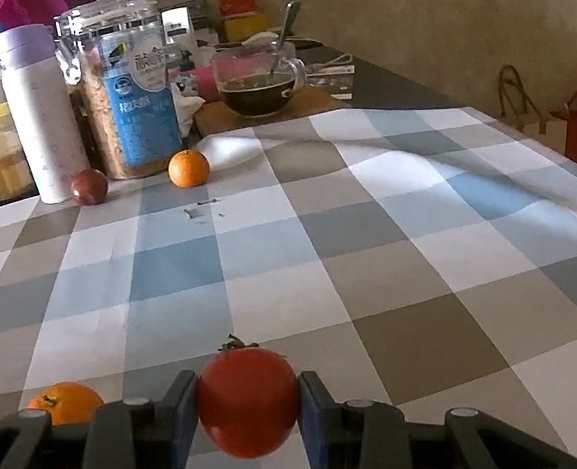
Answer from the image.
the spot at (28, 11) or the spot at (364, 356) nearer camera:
spot at (364, 356)
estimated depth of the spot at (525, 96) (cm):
180
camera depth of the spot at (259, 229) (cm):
36
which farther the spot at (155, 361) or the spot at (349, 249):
spot at (349, 249)
